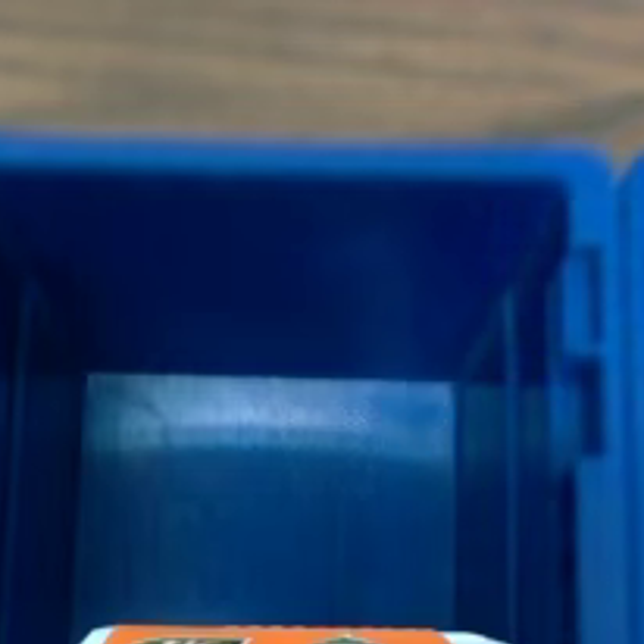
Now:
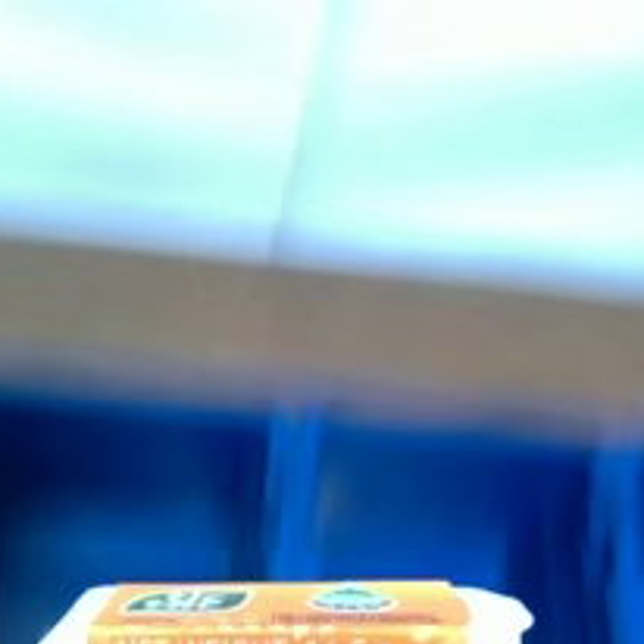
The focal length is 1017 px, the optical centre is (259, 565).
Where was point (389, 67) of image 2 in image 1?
out of view
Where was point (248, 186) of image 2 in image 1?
out of view
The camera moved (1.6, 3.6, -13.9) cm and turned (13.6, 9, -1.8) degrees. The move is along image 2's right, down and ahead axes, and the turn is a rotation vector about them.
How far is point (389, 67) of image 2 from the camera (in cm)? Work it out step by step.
Match in image 1: out of view, so can't triangulate
Estimated depth: about 31.2 cm
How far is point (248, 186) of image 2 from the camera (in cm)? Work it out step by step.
Match in image 1: out of view, so can't triangulate
Estimated depth: about 35.9 cm
